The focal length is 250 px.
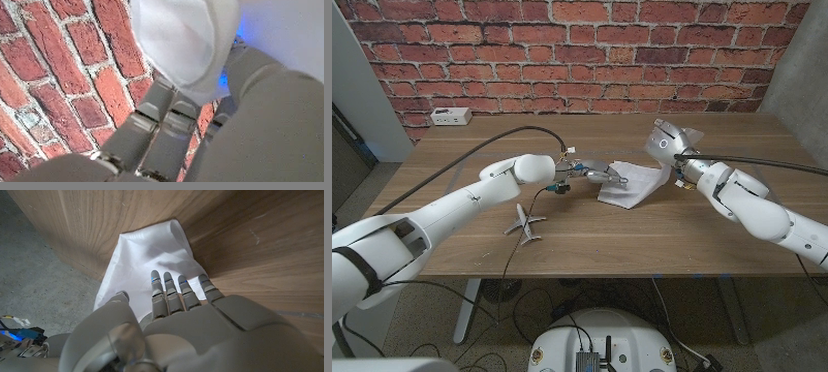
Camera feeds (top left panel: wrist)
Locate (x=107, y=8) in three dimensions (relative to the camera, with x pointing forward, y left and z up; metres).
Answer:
(0.541, 0.098, 0.143)

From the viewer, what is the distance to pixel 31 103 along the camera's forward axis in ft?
2.103

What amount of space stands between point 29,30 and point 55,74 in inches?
3.51

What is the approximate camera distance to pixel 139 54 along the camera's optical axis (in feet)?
1.906

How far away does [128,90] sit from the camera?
620 mm

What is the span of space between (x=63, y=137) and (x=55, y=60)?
0.191 m

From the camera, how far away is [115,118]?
65.4 centimetres

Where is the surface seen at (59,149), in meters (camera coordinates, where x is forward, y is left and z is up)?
(0.702, 0.259, -0.146)

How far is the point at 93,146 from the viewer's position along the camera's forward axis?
2.283 feet

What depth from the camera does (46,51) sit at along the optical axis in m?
0.584

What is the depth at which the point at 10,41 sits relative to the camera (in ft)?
1.886

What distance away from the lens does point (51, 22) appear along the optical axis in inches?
21.95

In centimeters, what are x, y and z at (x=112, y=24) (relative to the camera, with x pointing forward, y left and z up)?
(55.4, 9.1, 11.8)

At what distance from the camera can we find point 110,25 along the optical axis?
555mm

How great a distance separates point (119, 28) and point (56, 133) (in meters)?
0.304
